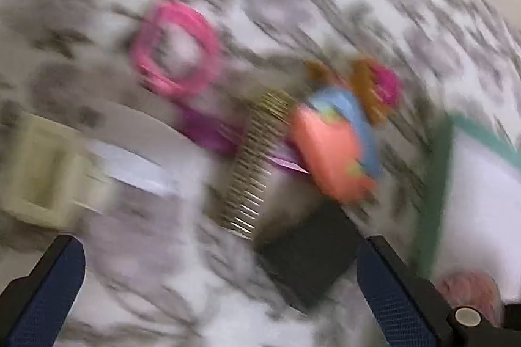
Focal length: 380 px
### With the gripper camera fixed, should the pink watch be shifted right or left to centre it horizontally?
Right

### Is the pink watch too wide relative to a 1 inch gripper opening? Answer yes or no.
Yes

